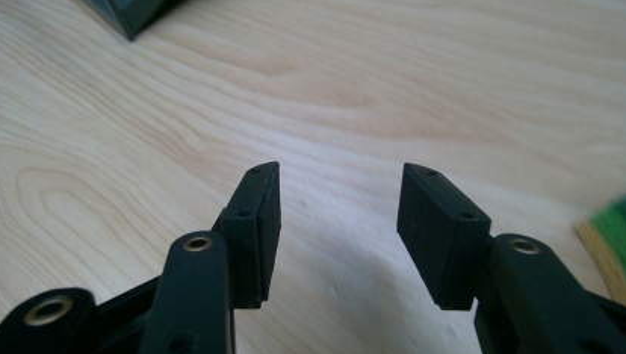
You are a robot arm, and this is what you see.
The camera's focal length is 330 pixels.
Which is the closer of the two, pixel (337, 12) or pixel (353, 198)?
Pixel (353, 198).
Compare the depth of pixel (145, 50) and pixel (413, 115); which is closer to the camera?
Pixel (413, 115).
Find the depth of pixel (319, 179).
~14.7 cm.
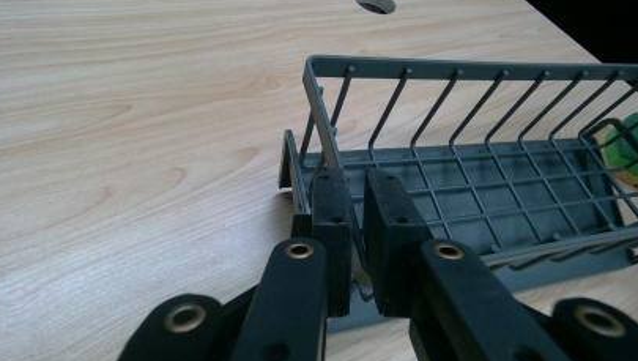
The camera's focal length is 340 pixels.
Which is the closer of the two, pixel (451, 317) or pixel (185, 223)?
Pixel (451, 317).
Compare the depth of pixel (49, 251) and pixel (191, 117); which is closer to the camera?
Pixel (49, 251).
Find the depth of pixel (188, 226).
~20.0 cm.
